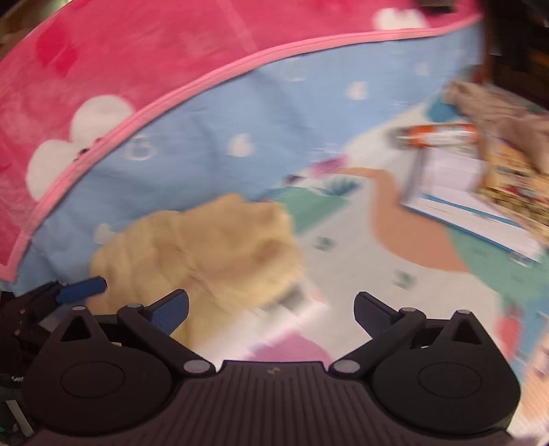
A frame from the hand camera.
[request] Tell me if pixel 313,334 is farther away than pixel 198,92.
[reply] no
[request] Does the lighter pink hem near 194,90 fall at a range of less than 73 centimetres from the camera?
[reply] yes
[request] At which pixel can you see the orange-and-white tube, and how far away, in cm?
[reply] 436,136, 38.0 centimetres
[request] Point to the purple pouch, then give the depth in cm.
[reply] The camera can't see the purple pouch from here.
